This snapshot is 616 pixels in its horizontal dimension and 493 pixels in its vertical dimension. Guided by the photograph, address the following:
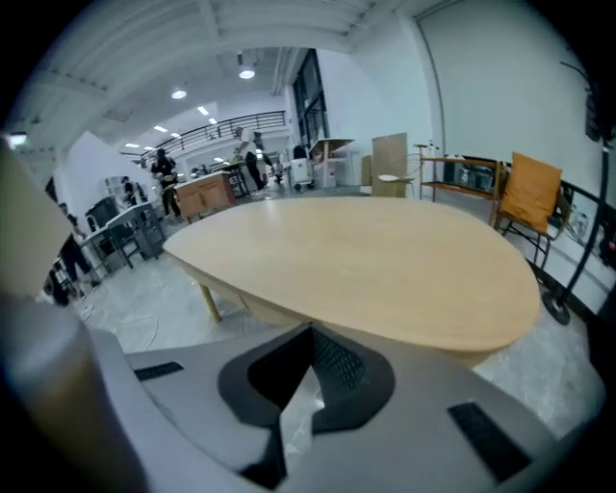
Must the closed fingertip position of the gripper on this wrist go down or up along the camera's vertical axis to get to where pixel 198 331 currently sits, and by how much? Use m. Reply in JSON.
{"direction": "down", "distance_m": 0.347}

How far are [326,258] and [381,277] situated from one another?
0.071 m

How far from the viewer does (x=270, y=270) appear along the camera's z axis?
177 millimetres

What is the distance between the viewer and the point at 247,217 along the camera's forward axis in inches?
17.67

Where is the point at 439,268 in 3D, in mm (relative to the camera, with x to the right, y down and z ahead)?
(148, 21, 134)

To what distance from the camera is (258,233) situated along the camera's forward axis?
29.7cm

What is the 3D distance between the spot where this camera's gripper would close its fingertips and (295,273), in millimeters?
65

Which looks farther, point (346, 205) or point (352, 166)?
point (352, 166)

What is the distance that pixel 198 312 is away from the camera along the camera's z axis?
664mm

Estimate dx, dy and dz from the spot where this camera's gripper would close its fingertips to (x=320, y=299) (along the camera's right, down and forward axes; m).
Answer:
(0.016, -0.008, 0.022)

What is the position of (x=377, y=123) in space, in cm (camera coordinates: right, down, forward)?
(92.5, -172.6, 150.6)

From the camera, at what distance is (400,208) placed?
1.141 ft

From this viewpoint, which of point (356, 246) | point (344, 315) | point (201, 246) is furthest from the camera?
point (201, 246)

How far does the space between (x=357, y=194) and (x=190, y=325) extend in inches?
96.48

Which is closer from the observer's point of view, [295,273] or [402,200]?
[295,273]

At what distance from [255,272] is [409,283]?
176 mm

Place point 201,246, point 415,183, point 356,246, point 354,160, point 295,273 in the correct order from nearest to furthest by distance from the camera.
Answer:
1. point 295,273
2. point 356,246
3. point 201,246
4. point 415,183
5. point 354,160

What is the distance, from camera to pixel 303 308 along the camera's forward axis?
122 mm

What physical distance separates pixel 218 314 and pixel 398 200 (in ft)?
2.941

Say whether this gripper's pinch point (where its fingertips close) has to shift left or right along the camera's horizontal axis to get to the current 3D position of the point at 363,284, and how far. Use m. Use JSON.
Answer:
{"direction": "right", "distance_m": 0.060}

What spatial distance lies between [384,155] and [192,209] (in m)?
2.475

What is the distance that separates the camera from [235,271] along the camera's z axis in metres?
0.184

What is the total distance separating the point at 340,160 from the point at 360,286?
240.4 cm

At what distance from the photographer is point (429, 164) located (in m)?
1.081

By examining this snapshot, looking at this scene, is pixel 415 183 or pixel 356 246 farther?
pixel 415 183

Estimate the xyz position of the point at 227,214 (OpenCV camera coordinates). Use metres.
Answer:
(-0.350, -0.153, 0.561)

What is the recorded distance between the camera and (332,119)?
2440mm
